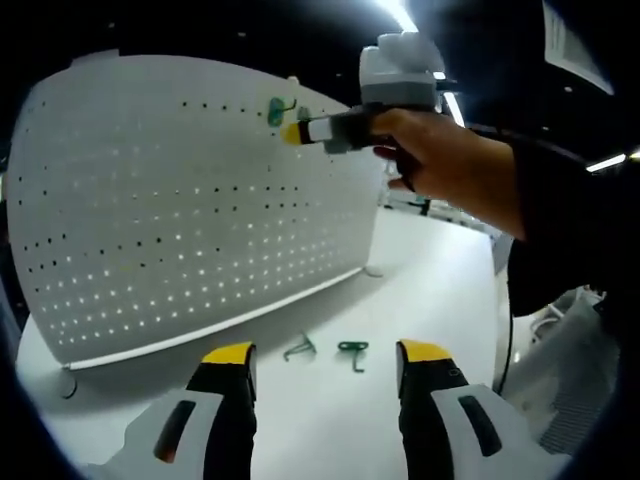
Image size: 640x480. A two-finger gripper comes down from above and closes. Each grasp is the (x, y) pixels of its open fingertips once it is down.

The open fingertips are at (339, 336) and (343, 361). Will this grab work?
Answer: Yes

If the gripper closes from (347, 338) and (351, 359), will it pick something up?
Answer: Yes

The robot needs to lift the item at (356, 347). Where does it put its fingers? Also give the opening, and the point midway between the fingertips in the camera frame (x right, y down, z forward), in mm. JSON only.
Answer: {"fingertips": [[347, 337], [354, 360]], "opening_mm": 47, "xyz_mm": [39, 148, 275]}

